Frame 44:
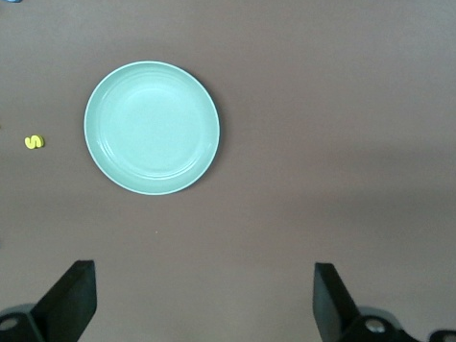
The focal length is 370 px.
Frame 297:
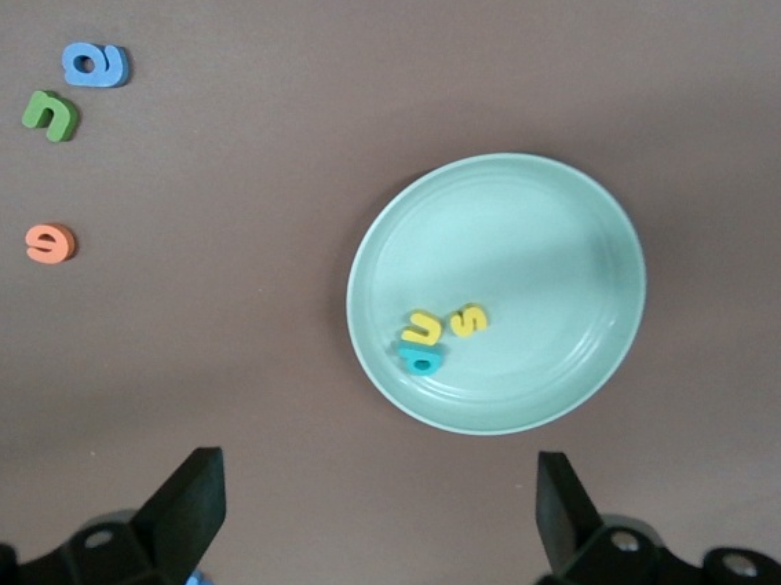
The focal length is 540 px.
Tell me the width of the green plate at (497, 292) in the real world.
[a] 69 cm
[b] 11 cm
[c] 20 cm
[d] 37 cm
c
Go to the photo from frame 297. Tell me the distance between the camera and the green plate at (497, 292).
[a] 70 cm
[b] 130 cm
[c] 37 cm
c
